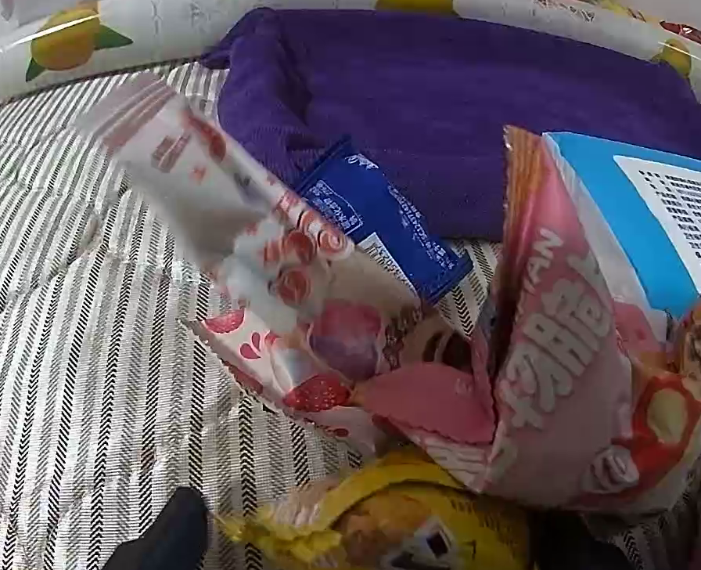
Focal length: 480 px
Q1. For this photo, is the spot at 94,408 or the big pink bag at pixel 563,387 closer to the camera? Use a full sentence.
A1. Between the spot at 94,408 and the big pink bag at pixel 563,387, the one more in the foreground is the big pink bag at pixel 563,387.

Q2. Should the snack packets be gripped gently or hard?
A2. Gently

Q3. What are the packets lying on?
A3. A striped quilted cloth

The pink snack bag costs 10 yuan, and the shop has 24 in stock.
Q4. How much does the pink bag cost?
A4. The pink bag costs 10 yuan.

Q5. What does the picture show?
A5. Several colourful snack packets lie on a striped quilted cloth, with a folded purple towel behind them.

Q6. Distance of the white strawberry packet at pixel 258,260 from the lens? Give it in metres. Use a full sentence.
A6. In camera coordinates, the white strawberry packet at pixel 258,260 has a depth of 0.09 m.

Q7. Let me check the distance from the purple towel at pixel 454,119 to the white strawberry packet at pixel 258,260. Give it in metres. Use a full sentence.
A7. The vector from the purple towel at pixel 454,119 to the white strawberry packet at pixel 258,260 has a length of 0.21 m.

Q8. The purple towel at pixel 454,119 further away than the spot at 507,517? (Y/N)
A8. Y

